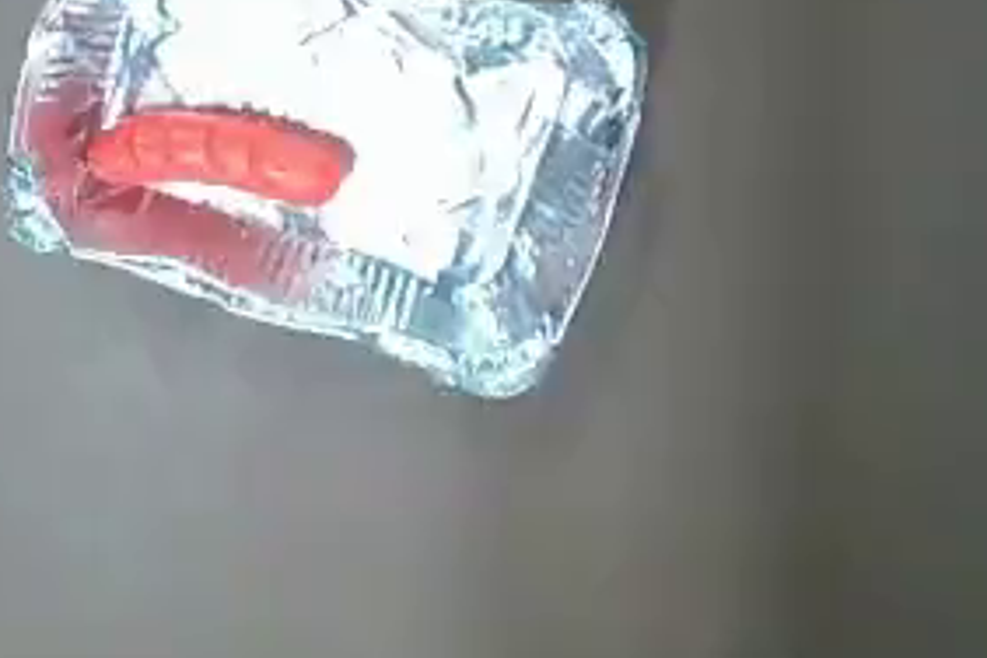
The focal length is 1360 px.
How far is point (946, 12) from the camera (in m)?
0.528
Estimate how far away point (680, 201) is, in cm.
55.0
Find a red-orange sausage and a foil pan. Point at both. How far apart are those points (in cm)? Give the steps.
Red-orange sausage: pixel (260, 155), depth ~ 53.3 cm
Foil pan: pixel (330, 141), depth ~ 53.5 cm
Difference across the image ~ 2.8 cm
Depth difference = 53.5 - 53.3 = 0.2 cm
Distance = sqrt(difference across the image**2 + depth difference**2) = sqrt(2.8**2 + 0.2**2) = 2.8 cm
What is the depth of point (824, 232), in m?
0.550
